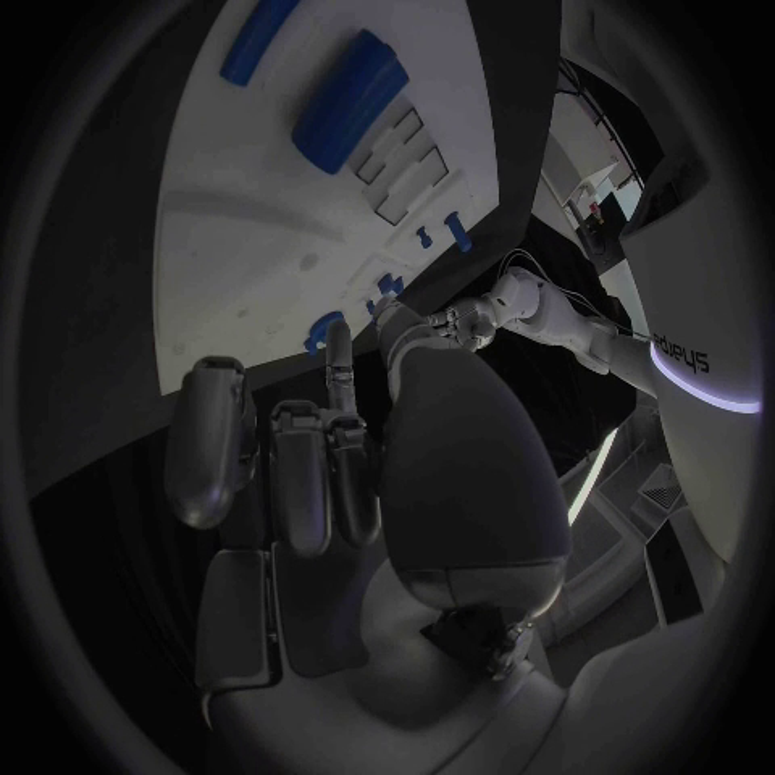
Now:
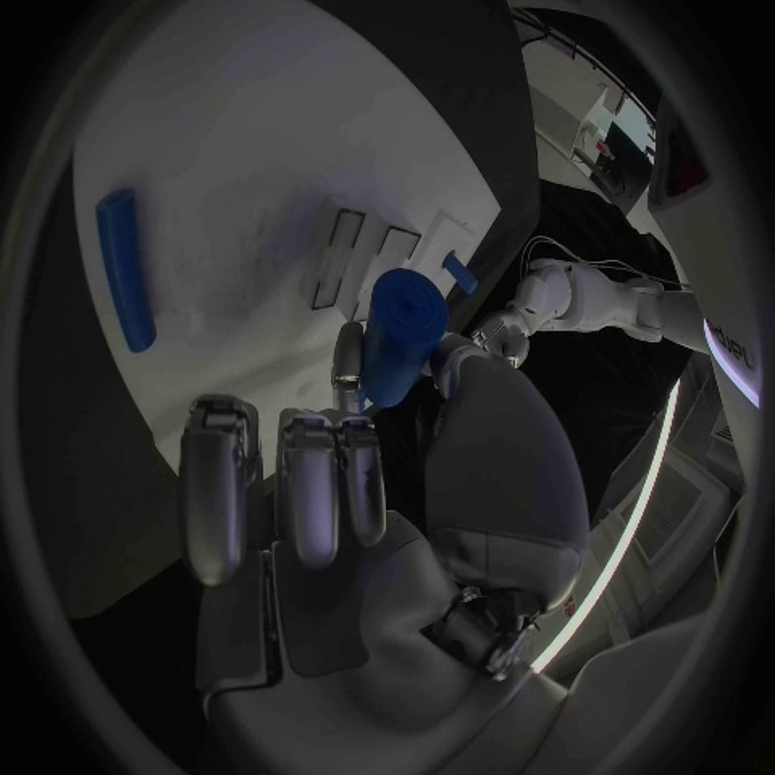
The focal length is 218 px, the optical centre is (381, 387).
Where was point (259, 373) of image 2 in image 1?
[280, 214]
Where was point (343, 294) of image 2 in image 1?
[380, 179]
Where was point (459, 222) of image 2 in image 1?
[469, 190]
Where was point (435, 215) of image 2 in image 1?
[457, 169]
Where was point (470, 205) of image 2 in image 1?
[480, 182]
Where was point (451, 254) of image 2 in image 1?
[455, 214]
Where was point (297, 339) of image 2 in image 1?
[324, 203]
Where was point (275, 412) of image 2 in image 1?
[272, 274]
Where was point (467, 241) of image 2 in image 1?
[468, 213]
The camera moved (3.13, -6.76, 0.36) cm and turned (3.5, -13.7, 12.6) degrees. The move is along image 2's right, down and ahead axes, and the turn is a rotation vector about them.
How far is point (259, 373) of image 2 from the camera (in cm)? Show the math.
Same point in image 1: (280, 214)
Lens distortion: too large to triangulate
Estimated depth ≈ 14.5 cm
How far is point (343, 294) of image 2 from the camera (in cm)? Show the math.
Same point in image 1: (380, 179)
Lens distortion: too large to triangulate
Estimated depth ≈ 14.0 cm
